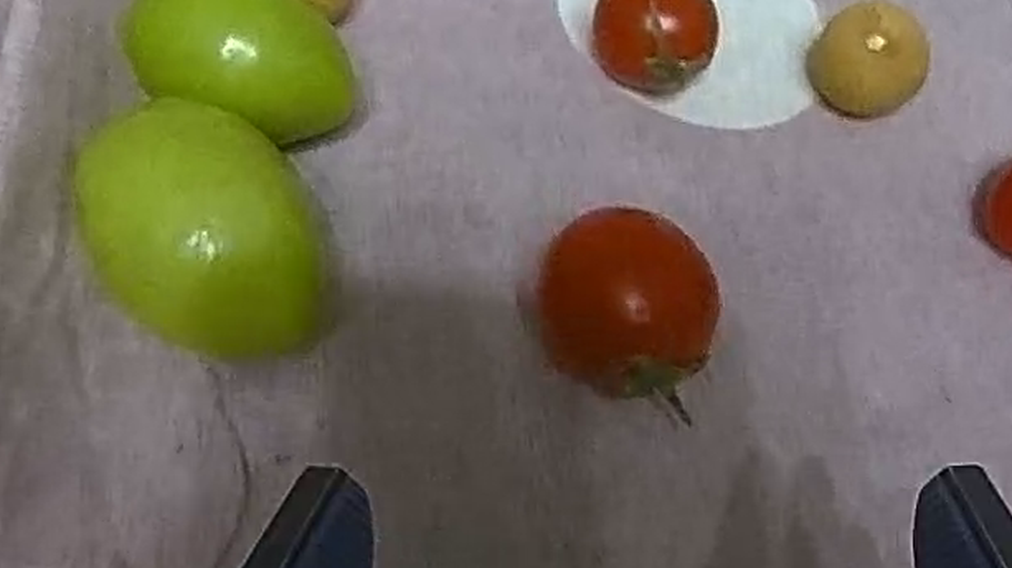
If tape were laid horizontally from the left edge of the picture, which would it reach only using more tape, the yellow-green fruit near [195, 217] or the large dark tomato near [626, 284]? the large dark tomato
Moving the center of a region of interest from the large dark tomato near [626, 284] over to the yellow-green fruit near [195, 217], is the horizontal move to the left or right? left
